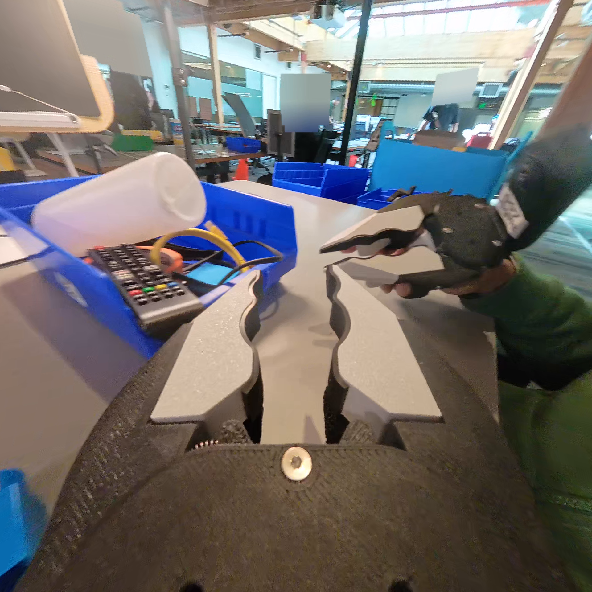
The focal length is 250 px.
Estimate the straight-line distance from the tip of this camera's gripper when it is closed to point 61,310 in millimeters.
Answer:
284

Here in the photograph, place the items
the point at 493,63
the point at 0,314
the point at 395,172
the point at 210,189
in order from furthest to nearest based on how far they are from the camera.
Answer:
1. the point at 493,63
2. the point at 395,172
3. the point at 210,189
4. the point at 0,314

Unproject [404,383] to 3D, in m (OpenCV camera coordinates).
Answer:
(0.031, 0.025, 0.071)

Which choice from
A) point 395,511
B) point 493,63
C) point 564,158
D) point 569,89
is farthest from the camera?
point 493,63

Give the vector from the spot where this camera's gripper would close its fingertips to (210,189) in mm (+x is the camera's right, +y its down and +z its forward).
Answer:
(-121, -136, 201)

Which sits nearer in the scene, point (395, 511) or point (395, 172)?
point (395, 511)

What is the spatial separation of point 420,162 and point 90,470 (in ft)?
3.19

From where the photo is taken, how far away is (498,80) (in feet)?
14.97

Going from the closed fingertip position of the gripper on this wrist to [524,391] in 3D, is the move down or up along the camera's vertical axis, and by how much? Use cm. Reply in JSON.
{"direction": "down", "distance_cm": 12.5}

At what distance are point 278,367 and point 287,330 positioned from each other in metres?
0.05

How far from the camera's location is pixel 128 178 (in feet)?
0.75

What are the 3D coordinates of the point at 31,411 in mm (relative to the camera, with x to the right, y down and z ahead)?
(-194, 85, 182)

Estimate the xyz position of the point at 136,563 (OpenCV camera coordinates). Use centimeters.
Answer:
(-2.5, 4.2, 3.9)

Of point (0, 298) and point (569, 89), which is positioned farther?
point (569, 89)

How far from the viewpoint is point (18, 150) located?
4.286 ft

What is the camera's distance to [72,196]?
10.12 inches

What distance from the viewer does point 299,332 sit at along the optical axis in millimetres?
270

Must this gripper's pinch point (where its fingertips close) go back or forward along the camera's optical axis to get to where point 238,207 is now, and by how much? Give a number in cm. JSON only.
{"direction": "forward", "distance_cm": 18.7}

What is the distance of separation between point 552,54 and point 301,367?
6.95m

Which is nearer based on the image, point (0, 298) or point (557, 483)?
point (557, 483)

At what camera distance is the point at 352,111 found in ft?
4.67

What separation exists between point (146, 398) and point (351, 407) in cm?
5.6

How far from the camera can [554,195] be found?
0.16 metres

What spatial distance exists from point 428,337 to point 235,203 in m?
0.30

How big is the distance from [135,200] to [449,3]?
22.382 ft

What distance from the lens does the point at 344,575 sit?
3.8cm

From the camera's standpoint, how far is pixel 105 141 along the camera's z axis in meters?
1.65
